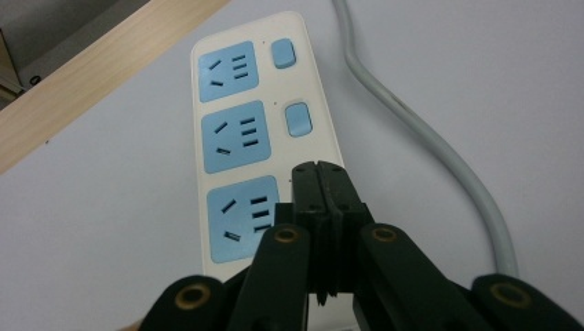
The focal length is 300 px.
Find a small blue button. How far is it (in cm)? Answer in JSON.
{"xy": [283, 47], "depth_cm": 16.3}
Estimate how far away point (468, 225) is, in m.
0.14
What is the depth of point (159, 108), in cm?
20.7
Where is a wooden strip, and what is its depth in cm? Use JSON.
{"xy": [91, 75], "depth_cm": 26.8}
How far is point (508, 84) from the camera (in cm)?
16.2
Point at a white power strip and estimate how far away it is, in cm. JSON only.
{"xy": [265, 130], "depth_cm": 14.7}
